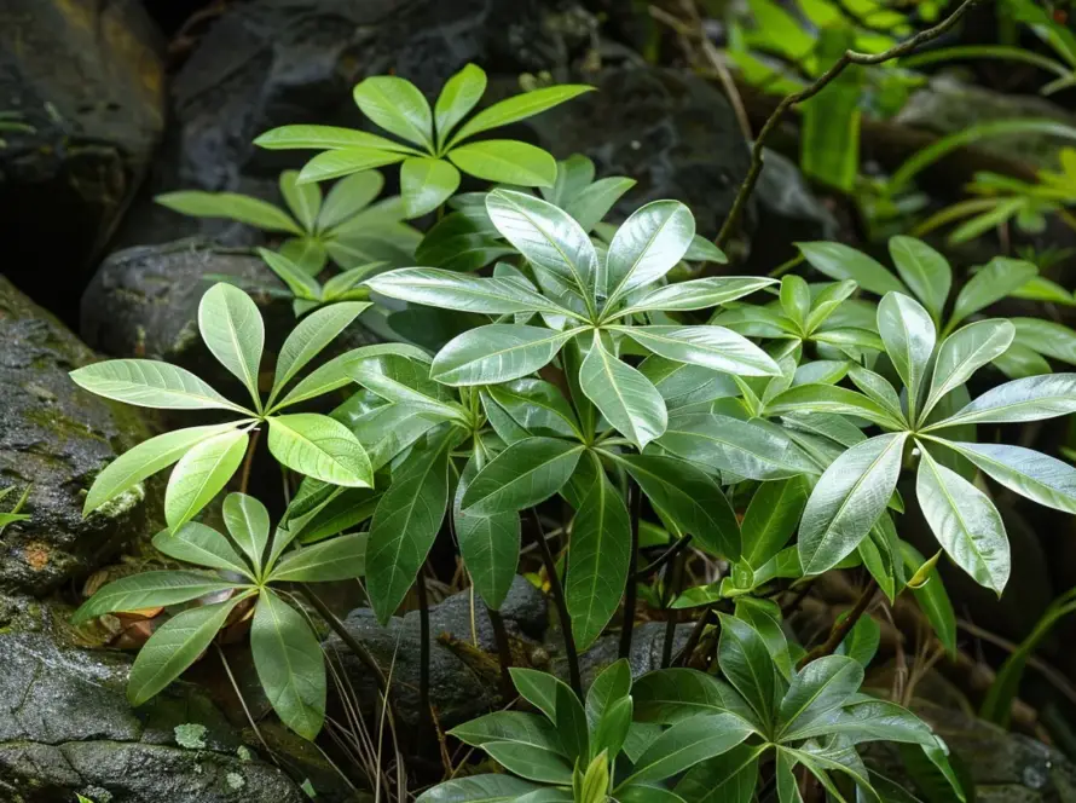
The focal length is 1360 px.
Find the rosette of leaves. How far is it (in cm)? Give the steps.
Position in the image: (233, 435)
Opposite edges: (93, 481), (412, 348)
Apparent span = √((412 - 93)² + (481 - 348)²) = 346 px
Actual span ≈ 22.5 cm
Distance = focal length · actual span / apparent span = 1360 · 22.5 / 346 = 88.4 cm
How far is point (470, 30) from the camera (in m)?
1.583
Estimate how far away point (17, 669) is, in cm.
94.0
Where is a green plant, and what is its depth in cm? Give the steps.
Position in the image: (428, 139)
Opposite edges: (256, 144), (588, 88)
Apparent span = √((588 - 256)² + (144 - 88)²) = 337 px
Actual span ≈ 26.5 cm
Distance = focal length · actual span / apparent span = 1360 · 26.5 / 337 = 106.9 cm
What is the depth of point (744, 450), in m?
0.834
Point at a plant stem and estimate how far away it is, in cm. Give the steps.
Position in the image: (560, 605)
Opposite edges: (533, 508), (582, 697)
Apparent span = √((582 - 533)² + (697 - 508)²) = 195 px
Actual span ≈ 13.4 cm
Distance = focal length · actual span / apparent span = 1360 · 13.4 / 195 = 93.5 cm
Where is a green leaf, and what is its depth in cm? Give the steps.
Position in the image: (461, 292)
Opposite edges: (369, 279), (570, 313)
Apparent span = √((570 - 369)² + (313 - 279)²) = 204 px
Actual span ≈ 12.9 cm
Distance = focal length · actual span / apparent span = 1360 · 12.9 / 204 = 86.0 cm
